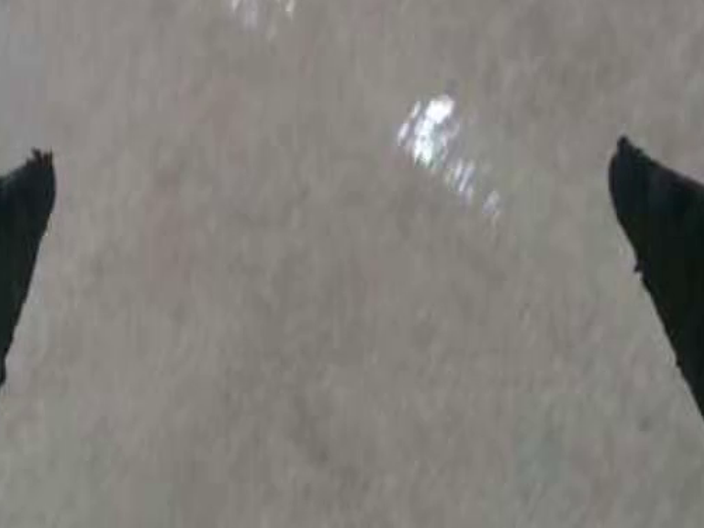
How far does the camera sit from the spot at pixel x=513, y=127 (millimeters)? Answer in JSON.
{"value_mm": 411}
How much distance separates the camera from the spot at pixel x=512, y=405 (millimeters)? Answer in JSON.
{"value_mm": 361}
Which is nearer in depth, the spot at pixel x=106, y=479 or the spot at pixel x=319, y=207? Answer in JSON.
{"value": "spot at pixel x=106, y=479"}
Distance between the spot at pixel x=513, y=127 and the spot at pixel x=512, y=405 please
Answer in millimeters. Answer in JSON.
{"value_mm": 125}
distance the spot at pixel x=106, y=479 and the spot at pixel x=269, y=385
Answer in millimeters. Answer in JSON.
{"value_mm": 87}
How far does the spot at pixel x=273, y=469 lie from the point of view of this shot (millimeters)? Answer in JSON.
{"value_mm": 343}
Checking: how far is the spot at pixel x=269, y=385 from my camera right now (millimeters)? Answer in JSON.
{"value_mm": 355}
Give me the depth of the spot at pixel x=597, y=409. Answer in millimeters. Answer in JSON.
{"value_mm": 364}
